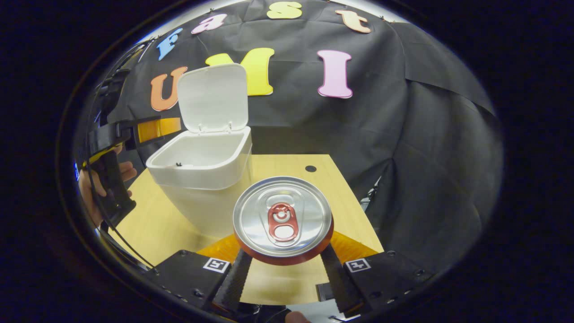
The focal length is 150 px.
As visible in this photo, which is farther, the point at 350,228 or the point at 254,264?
the point at 350,228

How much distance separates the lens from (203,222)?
29.1cm

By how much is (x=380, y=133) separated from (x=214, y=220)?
0.84 meters

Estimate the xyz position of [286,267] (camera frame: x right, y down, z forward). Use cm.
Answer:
(-0.4, 30.3, 28.8)

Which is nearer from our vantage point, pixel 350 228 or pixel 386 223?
pixel 350 228

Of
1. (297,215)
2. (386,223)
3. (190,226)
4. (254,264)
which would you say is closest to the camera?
(297,215)

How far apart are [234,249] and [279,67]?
710 mm

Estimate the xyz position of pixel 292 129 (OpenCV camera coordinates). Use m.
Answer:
(0.022, -0.205, 0.677)

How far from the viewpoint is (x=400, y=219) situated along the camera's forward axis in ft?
2.06

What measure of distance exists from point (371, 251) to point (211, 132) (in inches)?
15.91

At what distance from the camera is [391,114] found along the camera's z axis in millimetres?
565

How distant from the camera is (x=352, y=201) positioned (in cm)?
49.8

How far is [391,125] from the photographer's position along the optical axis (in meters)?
0.60

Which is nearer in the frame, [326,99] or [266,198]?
[266,198]

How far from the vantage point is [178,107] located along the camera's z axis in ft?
1.78

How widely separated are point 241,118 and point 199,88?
148 millimetres

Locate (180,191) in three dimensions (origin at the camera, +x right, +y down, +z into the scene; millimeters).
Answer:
(-207, 54, 213)

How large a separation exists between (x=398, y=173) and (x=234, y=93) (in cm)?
89.7

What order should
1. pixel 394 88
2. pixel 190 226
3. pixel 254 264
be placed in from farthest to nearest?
pixel 394 88 → pixel 190 226 → pixel 254 264

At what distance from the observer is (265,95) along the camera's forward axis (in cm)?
57.4

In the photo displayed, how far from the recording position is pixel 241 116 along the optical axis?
315mm

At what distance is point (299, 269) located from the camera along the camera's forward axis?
283 mm

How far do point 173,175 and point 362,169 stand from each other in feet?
2.87
